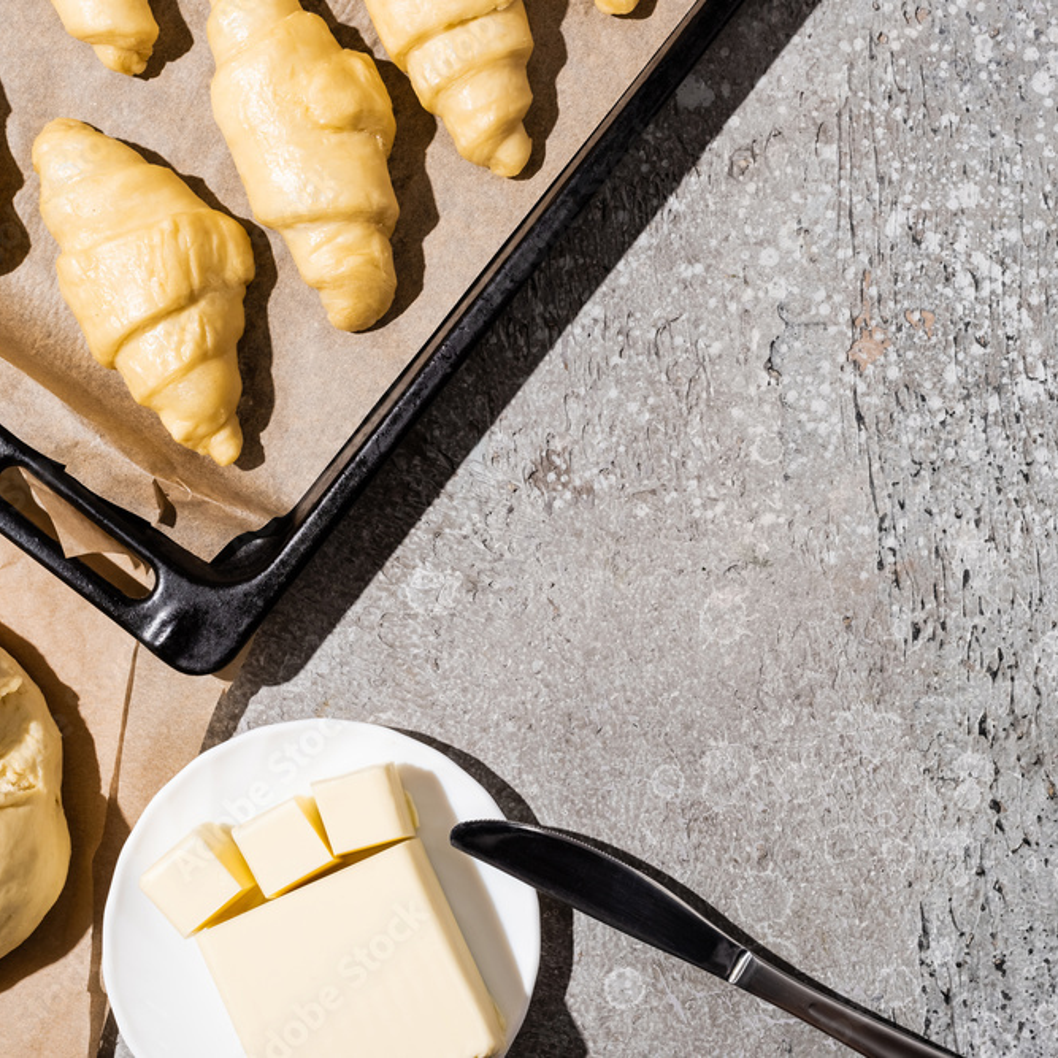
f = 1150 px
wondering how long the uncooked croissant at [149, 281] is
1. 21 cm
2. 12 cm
2.
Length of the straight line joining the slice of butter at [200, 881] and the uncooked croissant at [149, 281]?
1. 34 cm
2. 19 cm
2.
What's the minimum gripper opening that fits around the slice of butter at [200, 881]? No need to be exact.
3 cm
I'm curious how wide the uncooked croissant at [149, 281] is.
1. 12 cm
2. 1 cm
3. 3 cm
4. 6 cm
4.
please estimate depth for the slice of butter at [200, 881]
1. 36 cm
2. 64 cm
1.
